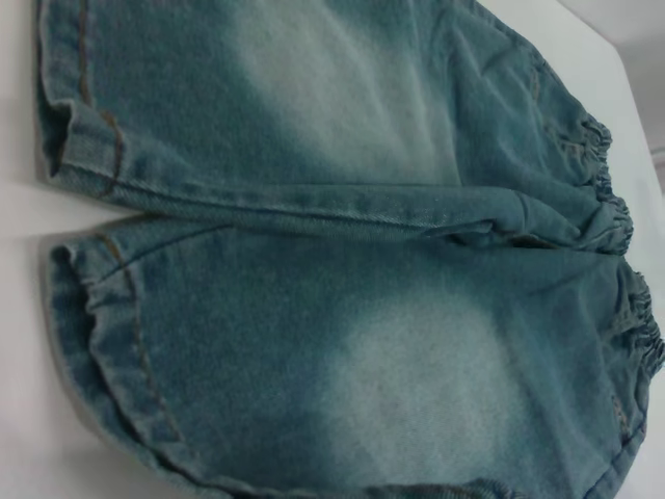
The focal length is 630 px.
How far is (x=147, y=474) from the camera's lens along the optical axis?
7.12 inches

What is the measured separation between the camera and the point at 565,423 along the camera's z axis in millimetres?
379

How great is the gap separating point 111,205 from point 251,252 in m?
0.054

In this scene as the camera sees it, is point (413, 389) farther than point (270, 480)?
Yes

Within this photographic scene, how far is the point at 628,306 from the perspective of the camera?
51.2 cm

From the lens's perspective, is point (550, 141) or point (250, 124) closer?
point (250, 124)

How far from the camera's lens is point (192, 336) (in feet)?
0.656

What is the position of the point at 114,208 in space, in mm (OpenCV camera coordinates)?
(-65, -13, 196)

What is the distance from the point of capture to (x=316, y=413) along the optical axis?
23.3cm

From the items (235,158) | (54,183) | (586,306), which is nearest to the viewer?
(54,183)

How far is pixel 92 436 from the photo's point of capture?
0.173 m

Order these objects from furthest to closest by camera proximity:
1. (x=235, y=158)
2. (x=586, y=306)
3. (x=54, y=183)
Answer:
(x=586, y=306) → (x=235, y=158) → (x=54, y=183)

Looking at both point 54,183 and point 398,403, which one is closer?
point 54,183

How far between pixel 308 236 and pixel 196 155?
0.056 m

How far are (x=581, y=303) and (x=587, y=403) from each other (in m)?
0.068

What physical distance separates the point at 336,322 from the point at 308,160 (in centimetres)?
7.1

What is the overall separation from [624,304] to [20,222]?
0.464 metres

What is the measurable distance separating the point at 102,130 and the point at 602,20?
670 mm

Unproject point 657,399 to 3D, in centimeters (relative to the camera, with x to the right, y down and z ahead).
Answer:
(28.2, 12.6, 54.3)

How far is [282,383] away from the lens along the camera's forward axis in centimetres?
22.4

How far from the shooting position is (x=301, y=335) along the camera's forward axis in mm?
238

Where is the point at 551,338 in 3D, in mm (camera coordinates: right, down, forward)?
(141, 54, 399)

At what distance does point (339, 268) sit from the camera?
265 mm
